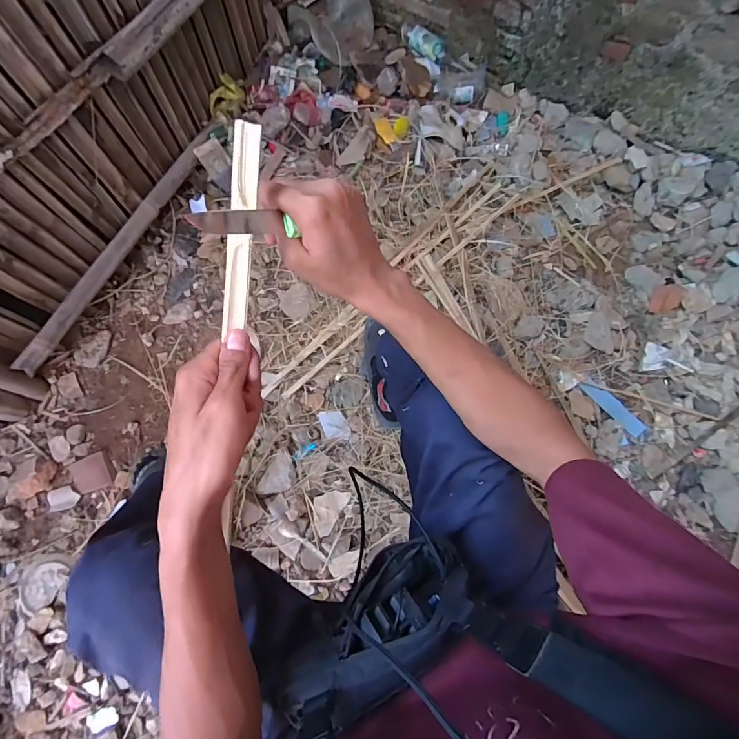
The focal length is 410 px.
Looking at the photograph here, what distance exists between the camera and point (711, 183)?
1237 mm

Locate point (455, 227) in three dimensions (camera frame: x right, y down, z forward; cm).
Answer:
(24.2, -39.9, 115.0)

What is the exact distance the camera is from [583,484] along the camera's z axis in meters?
0.374

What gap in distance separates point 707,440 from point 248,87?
62.59 inches

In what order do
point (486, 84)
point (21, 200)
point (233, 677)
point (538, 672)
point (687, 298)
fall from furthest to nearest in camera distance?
point (486, 84)
point (687, 298)
point (21, 200)
point (233, 677)
point (538, 672)

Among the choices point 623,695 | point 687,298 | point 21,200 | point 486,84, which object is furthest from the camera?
point 486,84

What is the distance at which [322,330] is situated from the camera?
1055 millimetres

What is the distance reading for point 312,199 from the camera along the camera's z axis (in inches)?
12.38

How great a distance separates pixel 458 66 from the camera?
132.2 centimetres

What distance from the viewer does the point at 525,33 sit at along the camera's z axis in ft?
3.857

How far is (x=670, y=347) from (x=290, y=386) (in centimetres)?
102.1

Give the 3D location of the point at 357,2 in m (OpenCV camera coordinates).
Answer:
(-0.036, -1.124, 1.255)

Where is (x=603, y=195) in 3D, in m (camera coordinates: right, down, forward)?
(0.714, -0.531, 1.251)

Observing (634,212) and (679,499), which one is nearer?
(679,499)

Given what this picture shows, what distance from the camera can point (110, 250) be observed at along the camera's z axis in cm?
106.5

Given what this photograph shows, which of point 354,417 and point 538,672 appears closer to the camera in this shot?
point 538,672

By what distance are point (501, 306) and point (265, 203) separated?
0.889m

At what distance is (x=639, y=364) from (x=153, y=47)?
1402 millimetres

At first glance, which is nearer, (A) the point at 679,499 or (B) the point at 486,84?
(A) the point at 679,499

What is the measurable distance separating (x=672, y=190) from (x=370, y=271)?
1.331 m

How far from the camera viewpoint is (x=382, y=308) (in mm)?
378

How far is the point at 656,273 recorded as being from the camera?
116.4 cm

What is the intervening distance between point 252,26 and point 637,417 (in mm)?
1557
